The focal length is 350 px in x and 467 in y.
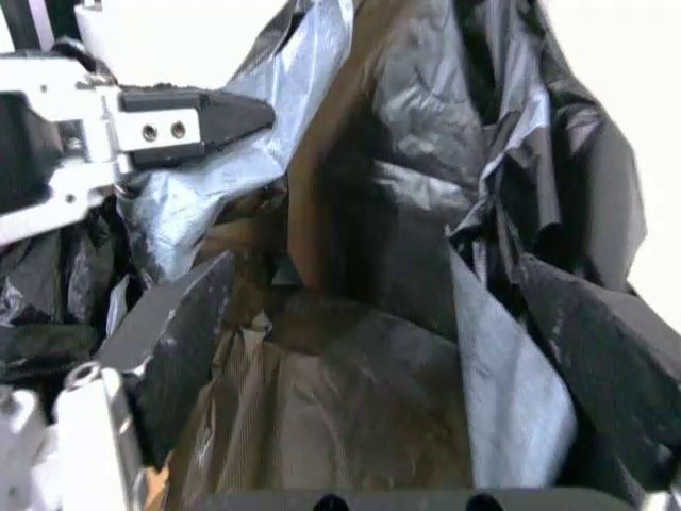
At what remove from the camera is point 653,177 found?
10.65 inches

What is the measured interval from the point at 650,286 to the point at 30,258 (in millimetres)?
783

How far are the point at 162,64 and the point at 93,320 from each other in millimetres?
333

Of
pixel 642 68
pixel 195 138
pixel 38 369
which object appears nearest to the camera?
pixel 195 138

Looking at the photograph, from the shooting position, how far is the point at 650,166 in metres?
0.27

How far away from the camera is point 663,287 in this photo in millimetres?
289

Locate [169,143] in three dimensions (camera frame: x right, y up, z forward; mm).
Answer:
(-80, 41, 165)

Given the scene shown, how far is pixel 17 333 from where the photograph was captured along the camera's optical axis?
470 mm

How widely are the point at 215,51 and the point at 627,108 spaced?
0.46 meters

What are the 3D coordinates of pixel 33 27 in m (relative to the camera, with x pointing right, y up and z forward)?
(-0.733, 0.416, 0.829)

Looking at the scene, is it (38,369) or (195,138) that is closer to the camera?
(195,138)

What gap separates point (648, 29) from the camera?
0.25 metres

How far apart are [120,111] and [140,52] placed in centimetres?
49.0

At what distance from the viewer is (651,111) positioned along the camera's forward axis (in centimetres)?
25.9

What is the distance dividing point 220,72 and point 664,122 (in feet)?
1.56

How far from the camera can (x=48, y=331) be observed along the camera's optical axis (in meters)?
0.50

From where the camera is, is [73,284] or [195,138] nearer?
[195,138]

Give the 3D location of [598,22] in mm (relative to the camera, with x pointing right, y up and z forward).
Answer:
(201, 134, 260)

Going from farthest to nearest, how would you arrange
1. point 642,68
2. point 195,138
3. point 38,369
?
point 38,369 → point 642,68 → point 195,138

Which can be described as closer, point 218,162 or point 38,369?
point 218,162

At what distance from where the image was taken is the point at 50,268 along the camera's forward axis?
0.54 metres

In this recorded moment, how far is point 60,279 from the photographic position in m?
0.54

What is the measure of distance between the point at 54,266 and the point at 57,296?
0.04 metres
